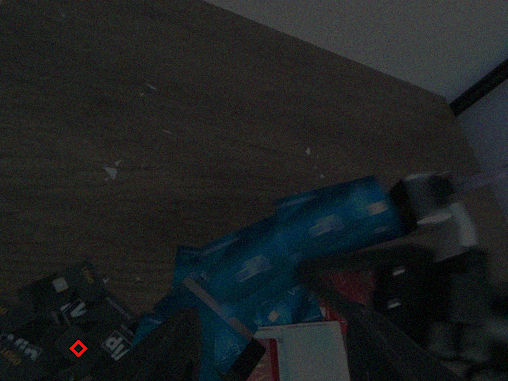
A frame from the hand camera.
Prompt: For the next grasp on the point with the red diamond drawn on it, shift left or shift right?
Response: Left.

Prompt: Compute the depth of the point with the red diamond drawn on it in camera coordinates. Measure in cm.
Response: Roughly 25.5 cm.

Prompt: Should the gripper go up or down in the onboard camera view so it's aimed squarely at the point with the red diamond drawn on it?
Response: Down.

